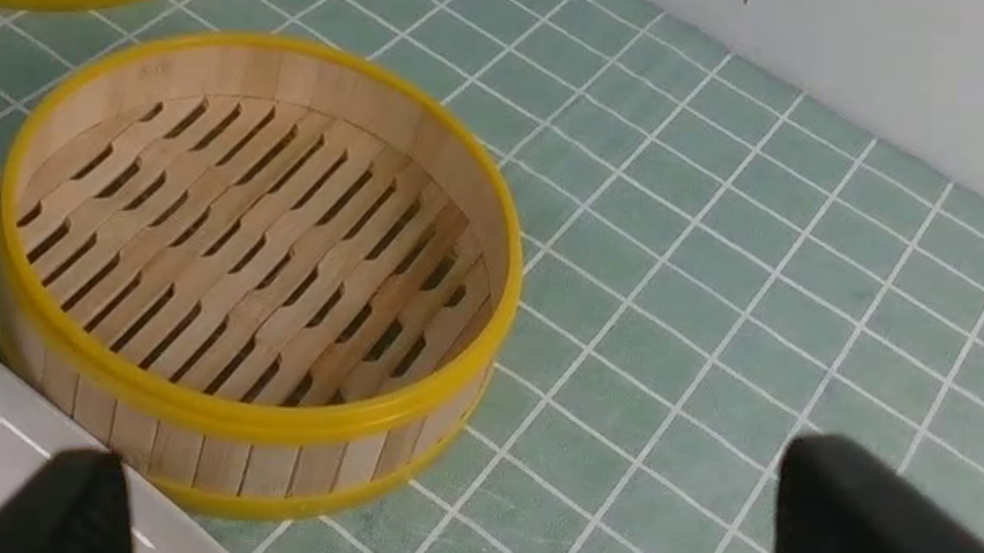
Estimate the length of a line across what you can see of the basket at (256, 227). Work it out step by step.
Actual size ≈ 22.8 cm
Edges: (46, 99), (463, 423)
Size in the image = √((463 − 46)² + (423 − 99)²) = 528 px
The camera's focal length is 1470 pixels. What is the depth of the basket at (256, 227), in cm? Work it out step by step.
Depth = focal length × actual size / size in the image = 1470 × 22.8 / 528 = 63.5 cm
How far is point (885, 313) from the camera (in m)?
0.763
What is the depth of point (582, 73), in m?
0.849
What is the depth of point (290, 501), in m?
0.584
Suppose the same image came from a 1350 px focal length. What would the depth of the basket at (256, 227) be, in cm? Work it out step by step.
Depth = focal length × actual size / size in the image = 1350 × 22.8 / 528 = 58.3 cm
